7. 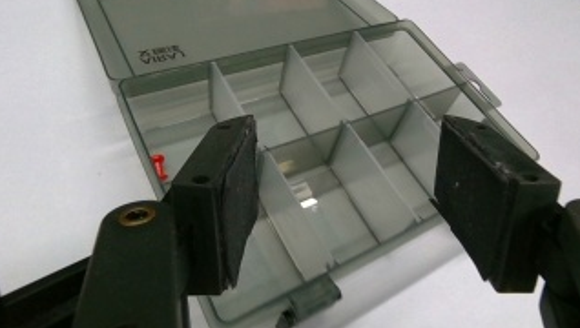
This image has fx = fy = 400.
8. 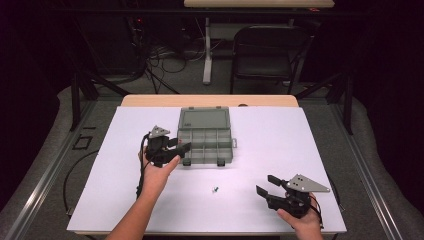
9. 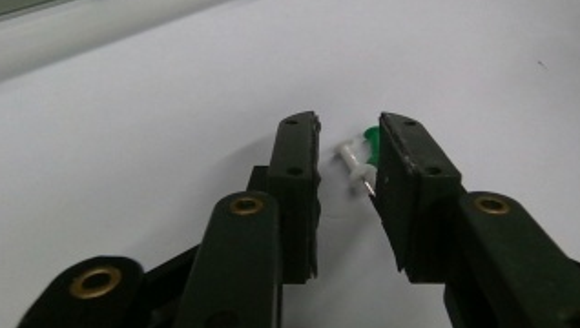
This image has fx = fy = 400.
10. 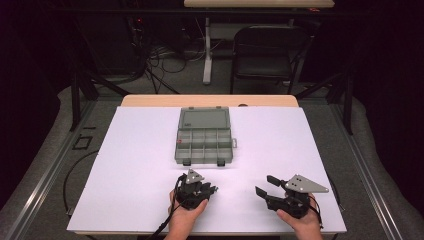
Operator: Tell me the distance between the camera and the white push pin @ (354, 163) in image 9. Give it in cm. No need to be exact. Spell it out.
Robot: Twelve centimetres.
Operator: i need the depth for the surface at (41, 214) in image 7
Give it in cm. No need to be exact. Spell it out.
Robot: Twenty centimetres.
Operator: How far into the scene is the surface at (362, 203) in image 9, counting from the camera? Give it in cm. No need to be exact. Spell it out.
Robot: Twelve centimetres.
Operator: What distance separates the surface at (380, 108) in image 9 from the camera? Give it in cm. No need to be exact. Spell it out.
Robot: Thirteen centimetres.
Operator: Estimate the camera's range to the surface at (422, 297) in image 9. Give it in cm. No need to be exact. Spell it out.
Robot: Eleven centimetres.
